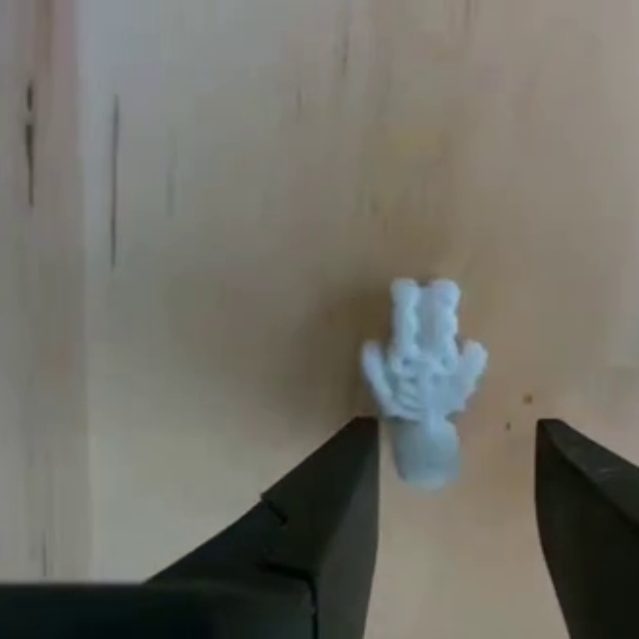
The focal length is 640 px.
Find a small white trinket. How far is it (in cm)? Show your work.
Position in the image: (421, 382)
Endpoints: (395, 463), (445, 279)
Apparent span = sqrt((445 - 395)^2 + (463 - 279)^2) = 191 px
Actual span: about 3.3 cm
Distance from the camera = focal length * actual span / apparent span = 640 * 3.3 / 191 = 11.1 cm
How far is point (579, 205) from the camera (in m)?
0.11
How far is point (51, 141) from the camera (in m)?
0.10
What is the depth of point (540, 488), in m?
0.10
